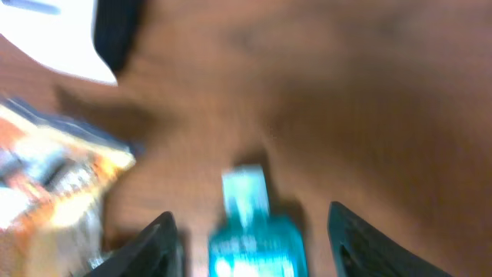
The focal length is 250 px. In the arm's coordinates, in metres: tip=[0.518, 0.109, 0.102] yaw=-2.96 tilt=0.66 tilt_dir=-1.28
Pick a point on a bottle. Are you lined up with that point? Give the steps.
Bottle: pixel (255, 245)
Going straight down, the gripper lands at: (253, 213)
Gap right in the picture: about 0.001 m
Gap up in the picture: about -0.021 m
Picture right, in the arm's axes = (cos(yaw), sin(yaw)) = (cos(-2.96), sin(-2.96)) = (-0.984, -0.181)
Picture up, in the arm's axes = (-sin(yaw), cos(yaw)) = (0.181, -0.984)
Move = gap right * picture right + gap up * picture up = 0.001 * (-0.984, -0.181) + (-0.021) * (0.181, -0.984) = (-0.005, 0.020) m
Target = tip + move = (0.518, 0.109) + (-0.005, 0.020) = (0.513, 0.129) m
Distance to move = sqrt((-0.005)^2 + 0.020^2) = 0.021 m
Lined up (within 0.02 m)? 0.021 >= 0.02, so no
